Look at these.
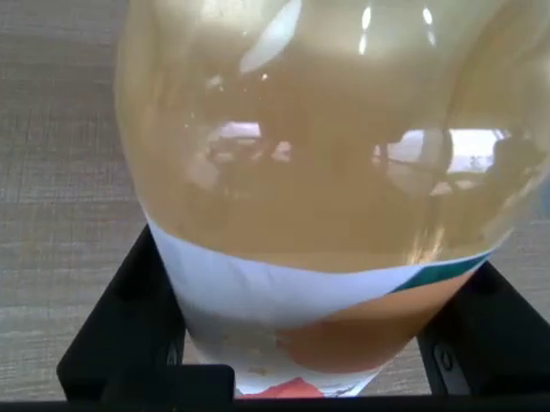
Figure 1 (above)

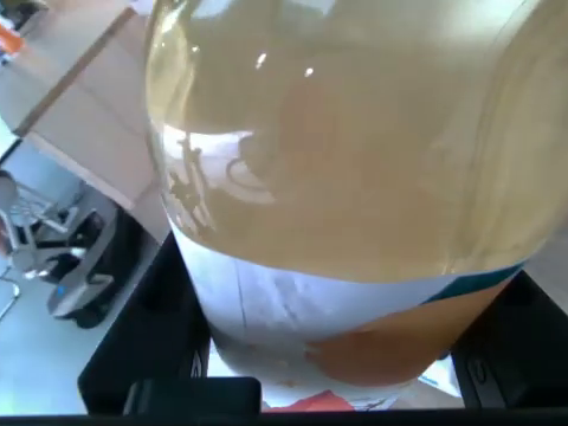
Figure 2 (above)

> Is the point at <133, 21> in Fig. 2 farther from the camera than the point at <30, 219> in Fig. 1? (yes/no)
Yes.
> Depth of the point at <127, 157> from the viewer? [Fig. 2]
31.9 inches.
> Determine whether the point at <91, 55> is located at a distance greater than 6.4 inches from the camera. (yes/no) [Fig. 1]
Yes.
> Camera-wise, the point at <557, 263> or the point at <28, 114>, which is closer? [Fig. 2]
The point at <557, 263>.
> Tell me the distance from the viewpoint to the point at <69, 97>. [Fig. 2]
27.9 inches.
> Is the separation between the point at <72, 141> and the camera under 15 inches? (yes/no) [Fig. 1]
Yes.
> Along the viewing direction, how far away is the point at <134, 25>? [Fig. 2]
28.7 inches.
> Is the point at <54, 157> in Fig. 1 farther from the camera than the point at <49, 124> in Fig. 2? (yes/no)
No.
